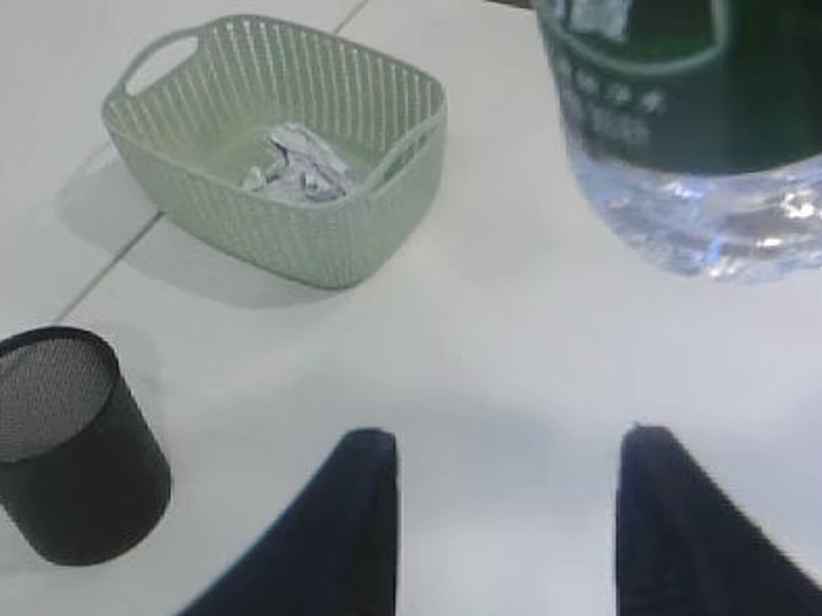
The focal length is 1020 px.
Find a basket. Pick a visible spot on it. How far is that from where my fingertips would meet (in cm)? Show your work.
Where the fingertips would meet: pixel (508, 502), depth ≈ 12.0 cm
Basket: pixel (188, 130), depth ≈ 73.5 cm
Forward = object depth − fingertip depth = 73.5 − 12.0 = 61.5 cm
Right of the fingertips ≈ -21.8 cm
Down from the fingertips ≈ -10.5 cm
Straight-line distance = √(forward² + right² + down²) = √(61.5² + (-21.8)² + (-10.5)²) = 66.1 cm
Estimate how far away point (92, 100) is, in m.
0.816
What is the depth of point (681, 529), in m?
0.093
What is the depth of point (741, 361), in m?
0.617
